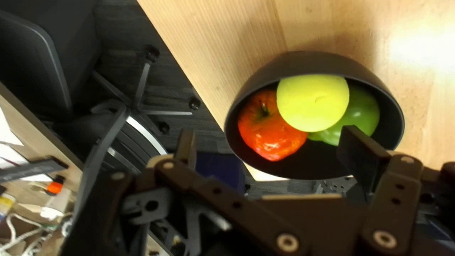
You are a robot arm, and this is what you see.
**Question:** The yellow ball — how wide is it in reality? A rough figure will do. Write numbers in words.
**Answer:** Six centimetres

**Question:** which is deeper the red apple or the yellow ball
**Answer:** The red apple

